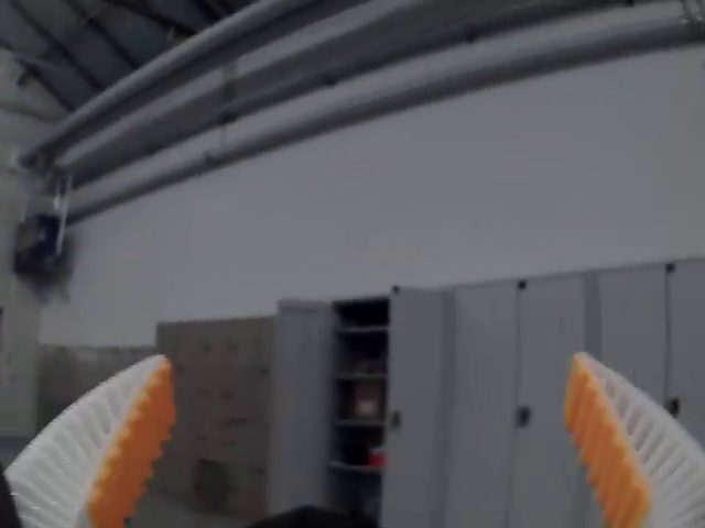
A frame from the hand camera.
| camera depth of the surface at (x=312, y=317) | 4.427 m |
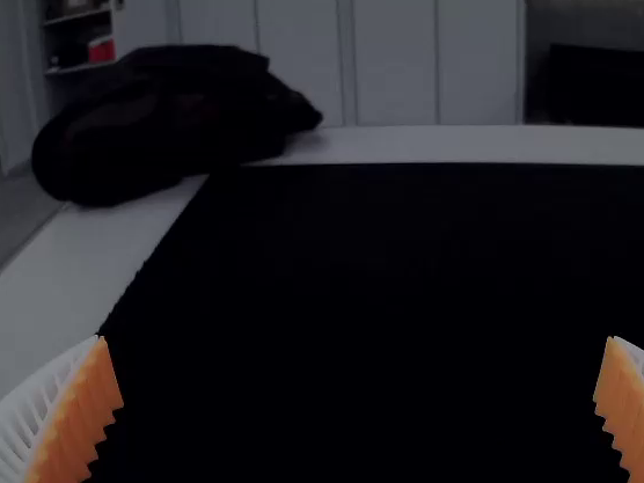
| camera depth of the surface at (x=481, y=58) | 3.237 m |
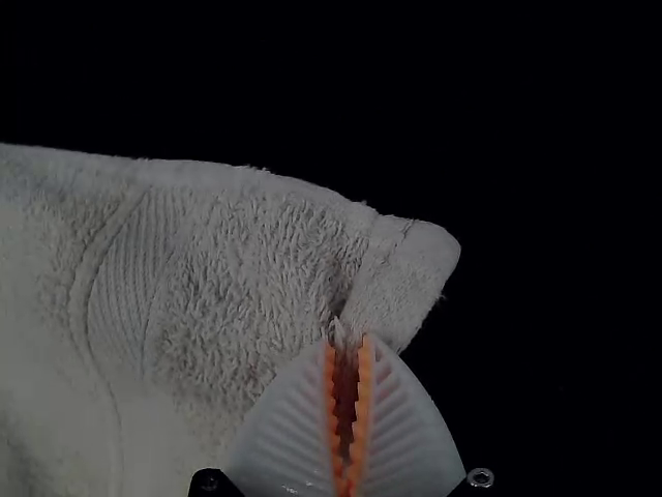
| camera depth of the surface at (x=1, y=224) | 0.163 m |
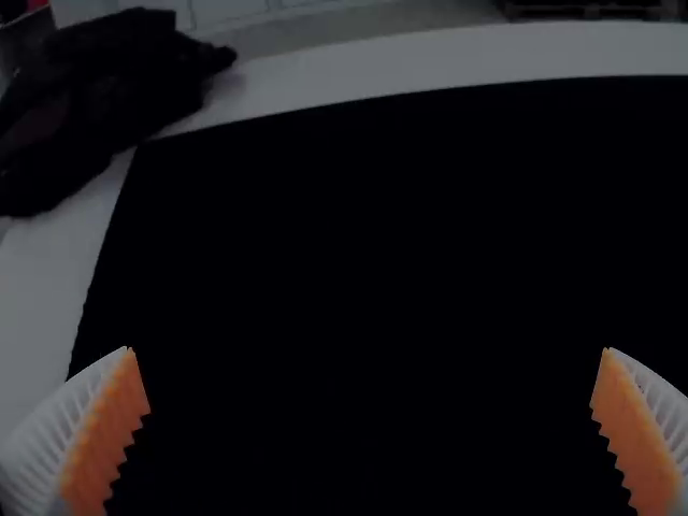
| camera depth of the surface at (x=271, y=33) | 2.964 m |
